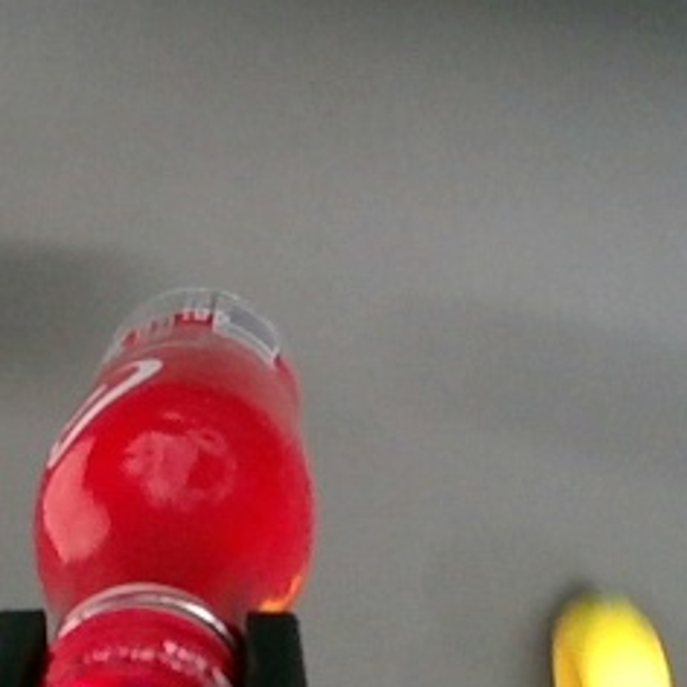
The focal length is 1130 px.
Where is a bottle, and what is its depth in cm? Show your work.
Position in the image: (176, 502)
Edge pixels: (39, 573), (301, 582)
Apparent size = sqrt((301 - 39)^2 + (582 - 573)^2) = 262 px
Real size ≈ 4.3 cm
Distance = focal length * real size / apparent size = 1130 * 4.3 / 262 = 18.5 cm
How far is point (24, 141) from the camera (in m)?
0.455
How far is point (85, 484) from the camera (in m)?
0.180
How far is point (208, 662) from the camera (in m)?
0.136
